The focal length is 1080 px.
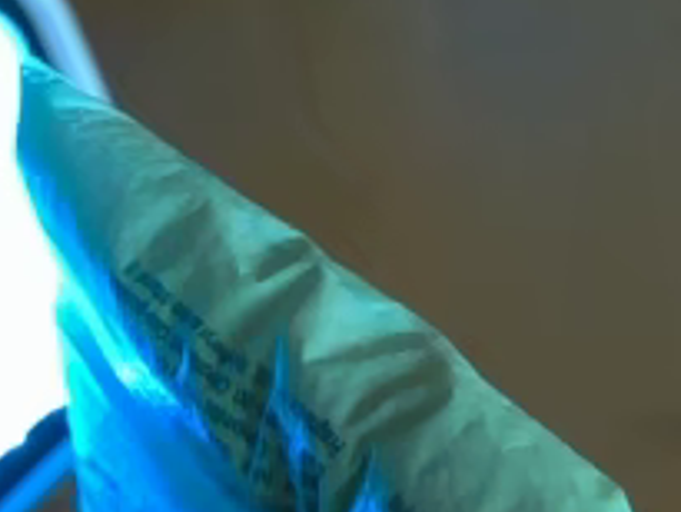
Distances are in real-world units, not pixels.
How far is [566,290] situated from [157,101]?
104 mm

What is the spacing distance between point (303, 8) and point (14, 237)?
102 mm

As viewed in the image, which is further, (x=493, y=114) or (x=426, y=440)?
(x=493, y=114)

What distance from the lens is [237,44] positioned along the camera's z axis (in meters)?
0.249

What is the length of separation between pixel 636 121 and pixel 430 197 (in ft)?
0.163

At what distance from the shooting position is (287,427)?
0.298 ft

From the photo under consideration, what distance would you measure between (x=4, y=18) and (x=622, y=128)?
128 millimetres

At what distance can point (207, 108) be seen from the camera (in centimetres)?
25.6

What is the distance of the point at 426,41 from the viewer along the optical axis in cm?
23.7

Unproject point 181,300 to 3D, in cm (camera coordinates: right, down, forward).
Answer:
(-1.4, 0.4, 9.9)

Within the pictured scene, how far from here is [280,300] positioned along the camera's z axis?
96 millimetres

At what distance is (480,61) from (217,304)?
151 mm

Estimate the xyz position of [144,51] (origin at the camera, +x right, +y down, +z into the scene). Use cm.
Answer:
(-4.3, -4.6, 25.6)

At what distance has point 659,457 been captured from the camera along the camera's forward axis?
0.824ft

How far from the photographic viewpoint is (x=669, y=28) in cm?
22.1

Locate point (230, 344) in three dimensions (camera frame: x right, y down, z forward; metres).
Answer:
(-0.009, 0.008, 0.095)

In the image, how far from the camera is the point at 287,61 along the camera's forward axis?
24.7 cm

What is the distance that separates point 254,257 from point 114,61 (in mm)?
171

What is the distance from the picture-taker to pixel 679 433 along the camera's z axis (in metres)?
0.248
